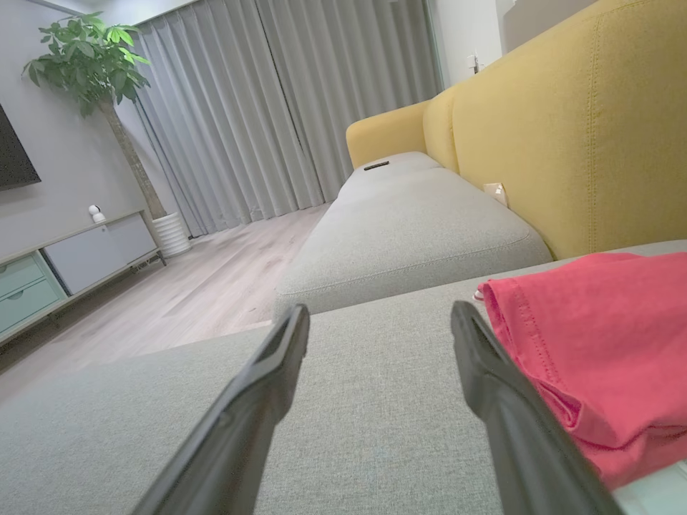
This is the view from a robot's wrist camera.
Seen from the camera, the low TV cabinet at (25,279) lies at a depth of two hundred centimetres.
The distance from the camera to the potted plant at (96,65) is two hundred ninety-eight centimetres.
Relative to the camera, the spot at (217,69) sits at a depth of three hundred sixty-seven centimetres.
